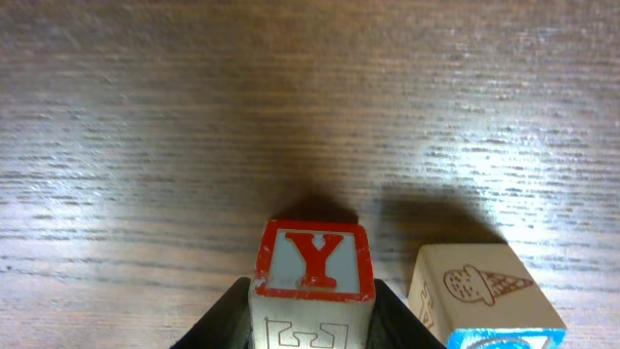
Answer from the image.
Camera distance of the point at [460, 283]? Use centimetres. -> 9.2 centimetres.
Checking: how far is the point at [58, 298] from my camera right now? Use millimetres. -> 125 millimetres.
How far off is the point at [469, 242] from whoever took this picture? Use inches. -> 4.2 inches.
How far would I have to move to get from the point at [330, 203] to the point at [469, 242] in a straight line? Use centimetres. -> 4.8 centimetres.
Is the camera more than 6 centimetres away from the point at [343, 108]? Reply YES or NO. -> YES.
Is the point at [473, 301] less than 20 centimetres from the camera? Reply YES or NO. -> YES.
